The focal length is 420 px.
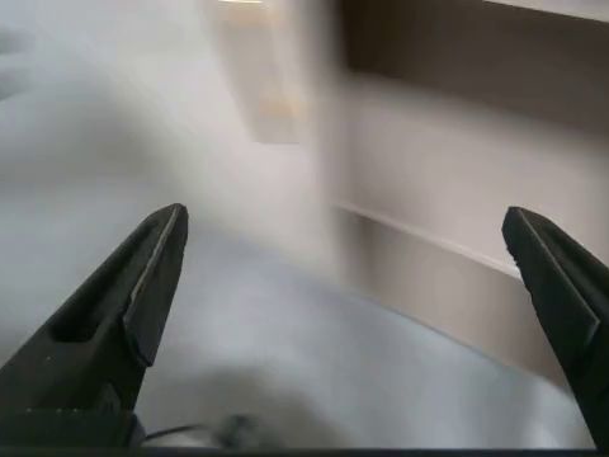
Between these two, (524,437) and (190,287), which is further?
(190,287)

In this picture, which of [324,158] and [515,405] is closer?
[324,158]

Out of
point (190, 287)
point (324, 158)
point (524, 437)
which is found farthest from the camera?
point (190, 287)

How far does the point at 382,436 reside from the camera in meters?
0.77

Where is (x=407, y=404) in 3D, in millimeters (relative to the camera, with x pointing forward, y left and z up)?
(798, -200, -340)

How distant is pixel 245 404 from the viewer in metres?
0.85

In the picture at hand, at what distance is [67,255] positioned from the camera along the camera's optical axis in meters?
0.77

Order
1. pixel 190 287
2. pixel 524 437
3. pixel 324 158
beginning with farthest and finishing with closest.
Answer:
pixel 190 287 > pixel 524 437 > pixel 324 158

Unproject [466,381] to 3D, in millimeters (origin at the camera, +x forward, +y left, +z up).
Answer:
(802, -315, -299)

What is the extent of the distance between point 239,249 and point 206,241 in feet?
0.30

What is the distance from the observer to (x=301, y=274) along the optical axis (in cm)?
97.6

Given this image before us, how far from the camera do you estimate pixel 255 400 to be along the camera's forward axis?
2.805 feet

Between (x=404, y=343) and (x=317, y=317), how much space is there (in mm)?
192

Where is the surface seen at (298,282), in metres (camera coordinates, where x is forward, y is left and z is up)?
(0.968, 0.013, -0.125)

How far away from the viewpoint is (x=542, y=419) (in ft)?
2.45

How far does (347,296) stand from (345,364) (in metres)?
0.15

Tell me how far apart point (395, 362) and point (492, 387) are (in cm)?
18.9

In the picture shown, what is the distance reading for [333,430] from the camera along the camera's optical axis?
0.80 m

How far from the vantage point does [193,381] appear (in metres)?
0.91

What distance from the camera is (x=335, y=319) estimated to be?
91.3 cm

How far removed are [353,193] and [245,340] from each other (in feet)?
1.67

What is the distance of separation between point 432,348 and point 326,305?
0.24 m
